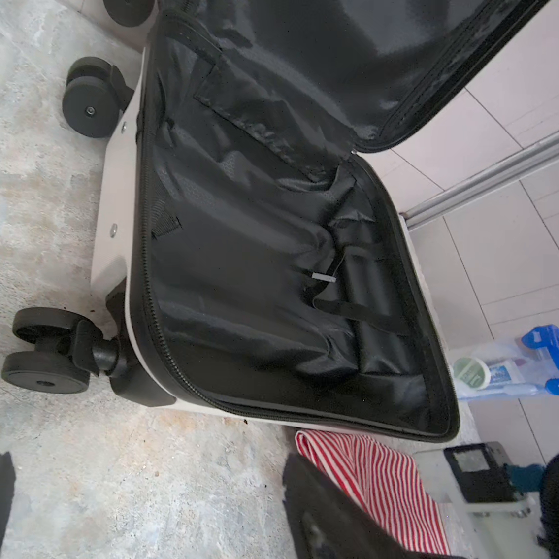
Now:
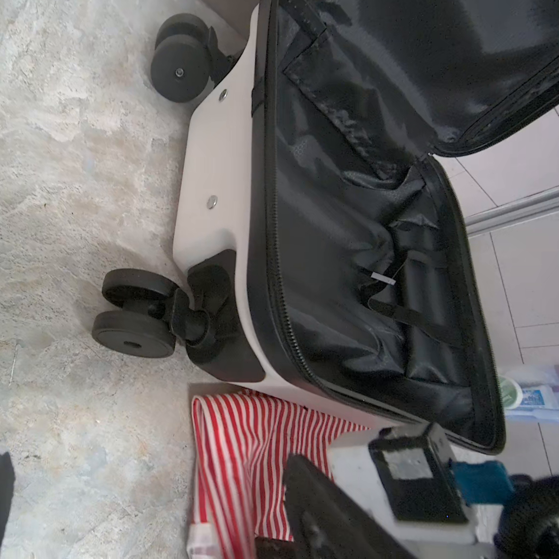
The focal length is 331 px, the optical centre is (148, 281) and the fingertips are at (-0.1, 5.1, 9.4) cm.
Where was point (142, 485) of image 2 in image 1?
[74, 530]
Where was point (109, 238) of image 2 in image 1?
[26, 278]
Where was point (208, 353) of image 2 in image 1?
[122, 381]
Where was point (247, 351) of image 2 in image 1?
[148, 376]
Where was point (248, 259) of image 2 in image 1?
[131, 284]
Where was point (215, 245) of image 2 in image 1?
[118, 272]
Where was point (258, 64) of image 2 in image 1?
[145, 95]
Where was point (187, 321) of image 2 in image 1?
[96, 352]
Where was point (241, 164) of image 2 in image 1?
[129, 191]
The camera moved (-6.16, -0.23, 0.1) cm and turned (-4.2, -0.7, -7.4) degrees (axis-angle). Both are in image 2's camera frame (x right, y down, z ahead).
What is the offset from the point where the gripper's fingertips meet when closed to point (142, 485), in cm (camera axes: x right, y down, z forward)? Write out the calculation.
Match in image 1: (74, 530)
Lens distortion: small
Without the rotation = (74, 530) rotated by (4.2, 0.7, 7.4) degrees = (53, 483)
Parallax in x = 53 − 142 = -89 px
Pixels from centre = 53 − 148 = -95 px
Depth = (focal length × move right − pixels from centre × move ahead) / parallax = (331 × (-6.16) − (-95) × 0.1) / (-89) = (-2038.96 − (-9.5)) / (-89) = -2029.46 / (-89) = 22.8 cm
Right of the camera ≈ -0.4 cm
Down from the camera ≈ 13.1 cm
Offset = (right, down, depth) − fingertips = (-0.4, 13.1, 22.8) − (-0.1, 5.1, 9.4) = (-0.3, 8.0, 13.4) cm
If I closed now, would that point be between the fingertips? no
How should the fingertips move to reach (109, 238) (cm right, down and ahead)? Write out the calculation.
Match in image 1: (26, 278)
Lens distortion: small
Without the rotation = (26, 278) rotated by (4.2, 0.7, 7.4) degrees = (33, 238)
Parallax in x = 33 − 109 = -76 px
Pixels from centre = 33 − 148 = -115 px
Depth = (focal length × move right − pixels from centre × move ahead) / parallax = (331 × (-6.16) − (-115) × 0.1) / (-76) = (-2038.96 − (-11.5)) / (-76) = -2027.46 / (-76) = 26.7 cm
Right of the camera ≈ -3.2 cm
Down from the camera ≈ -3.3 cm
Offset = (right, down, depth) − fingertips = (-3.2, -3.3, 26.7) − (-0.1, 5.1, 9.4) = (-3.1, -8.4, 17.3) cm
If I closed now, would that point be between the fingertips? no
